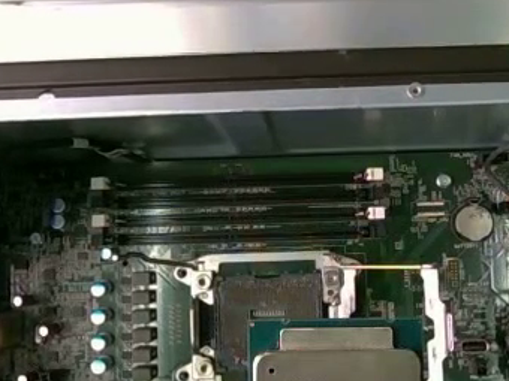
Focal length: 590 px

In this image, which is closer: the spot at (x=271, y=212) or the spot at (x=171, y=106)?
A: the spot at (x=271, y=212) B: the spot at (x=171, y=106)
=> B
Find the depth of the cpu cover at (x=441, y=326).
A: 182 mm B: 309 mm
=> B
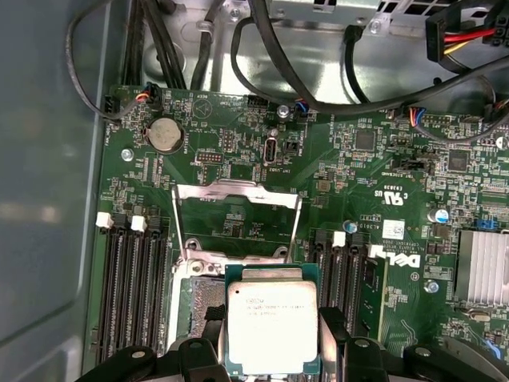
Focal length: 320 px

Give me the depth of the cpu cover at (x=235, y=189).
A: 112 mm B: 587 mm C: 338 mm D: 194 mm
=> D
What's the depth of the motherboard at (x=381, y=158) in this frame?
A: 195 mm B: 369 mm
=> A
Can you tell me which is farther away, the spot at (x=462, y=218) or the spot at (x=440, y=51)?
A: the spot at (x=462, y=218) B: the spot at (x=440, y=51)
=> A
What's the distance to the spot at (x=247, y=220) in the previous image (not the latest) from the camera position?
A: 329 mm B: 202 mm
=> A
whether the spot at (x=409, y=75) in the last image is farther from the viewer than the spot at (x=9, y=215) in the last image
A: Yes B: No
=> A
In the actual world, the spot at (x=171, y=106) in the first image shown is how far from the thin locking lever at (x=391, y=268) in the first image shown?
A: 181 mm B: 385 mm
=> A
